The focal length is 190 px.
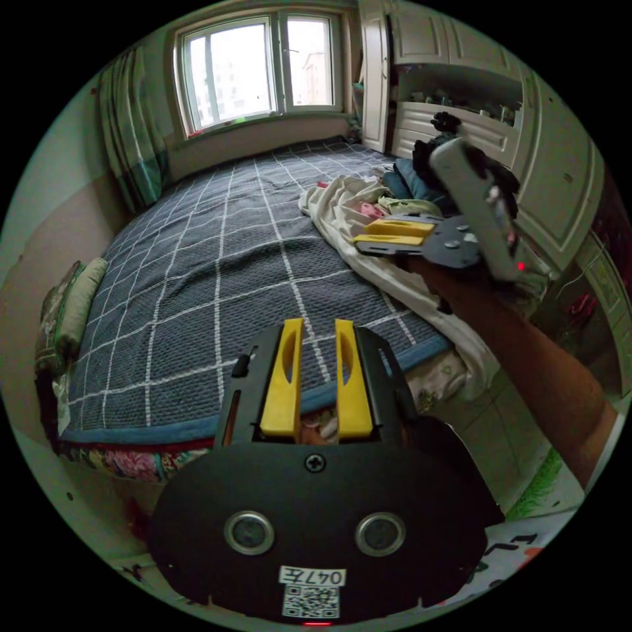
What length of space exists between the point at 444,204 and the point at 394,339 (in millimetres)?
346

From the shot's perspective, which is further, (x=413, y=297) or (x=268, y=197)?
(x=268, y=197)

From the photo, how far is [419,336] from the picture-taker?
1.116 ft

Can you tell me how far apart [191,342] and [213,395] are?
0.429 feet

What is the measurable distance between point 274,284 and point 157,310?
332 mm

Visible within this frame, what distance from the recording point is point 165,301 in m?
0.40

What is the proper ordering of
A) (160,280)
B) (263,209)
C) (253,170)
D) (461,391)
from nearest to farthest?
(461,391) < (160,280) < (263,209) < (253,170)

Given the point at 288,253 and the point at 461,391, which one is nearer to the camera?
the point at 461,391

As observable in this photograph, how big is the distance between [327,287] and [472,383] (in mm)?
394

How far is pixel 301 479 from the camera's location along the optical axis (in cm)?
4.3

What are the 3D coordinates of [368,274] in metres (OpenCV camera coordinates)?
(0.114, -0.105, 0.404)

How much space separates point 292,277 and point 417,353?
0.32 meters

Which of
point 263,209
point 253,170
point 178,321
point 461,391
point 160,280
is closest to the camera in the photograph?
point 461,391

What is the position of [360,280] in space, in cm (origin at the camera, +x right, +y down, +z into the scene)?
(10.1, -9.4, 42.7)

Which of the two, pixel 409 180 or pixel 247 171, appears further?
pixel 247 171

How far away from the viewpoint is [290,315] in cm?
36.8

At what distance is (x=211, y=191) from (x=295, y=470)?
1.34 m

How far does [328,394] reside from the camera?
0.936ft

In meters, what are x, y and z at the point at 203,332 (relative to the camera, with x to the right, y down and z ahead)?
(-0.245, 0.025, 0.349)

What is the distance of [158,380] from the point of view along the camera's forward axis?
28.5 cm

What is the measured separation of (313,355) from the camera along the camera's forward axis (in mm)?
323

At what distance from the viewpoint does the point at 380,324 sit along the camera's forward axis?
35.9 cm

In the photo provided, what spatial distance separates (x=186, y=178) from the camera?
45.86 inches
